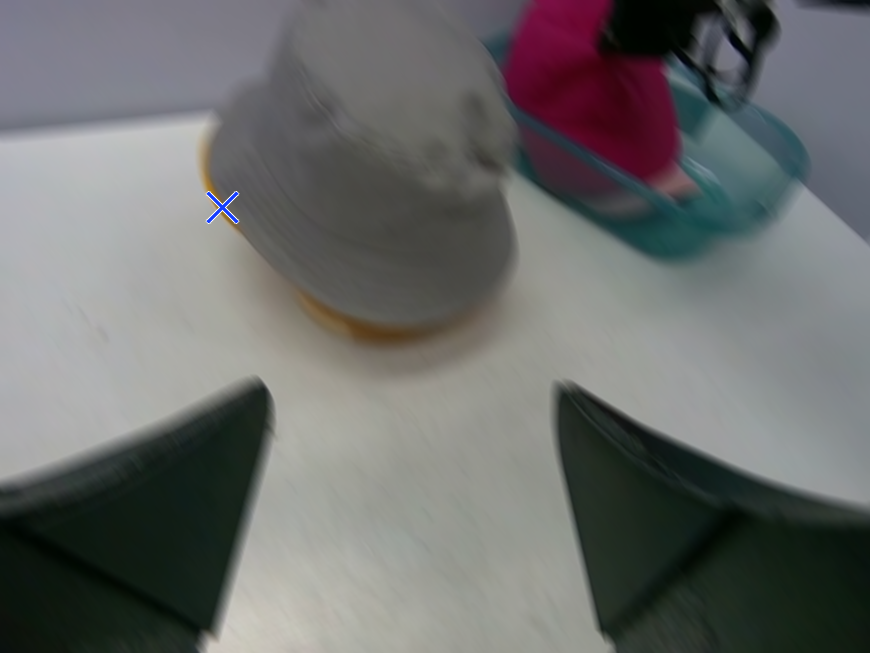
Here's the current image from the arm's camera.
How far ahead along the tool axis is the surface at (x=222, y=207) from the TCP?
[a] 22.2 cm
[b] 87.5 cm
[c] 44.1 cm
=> [a] 22.2 cm
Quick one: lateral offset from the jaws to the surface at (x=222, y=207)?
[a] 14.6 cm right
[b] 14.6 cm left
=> [b] 14.6 cm left
